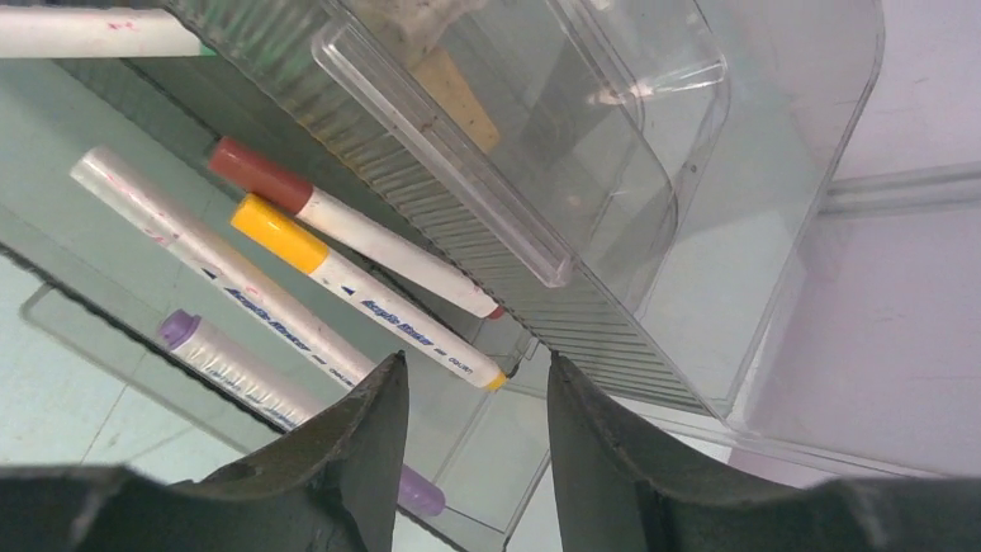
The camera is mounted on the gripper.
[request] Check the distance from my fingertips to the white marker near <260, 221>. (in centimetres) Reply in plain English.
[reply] Something like 8.5 cm.
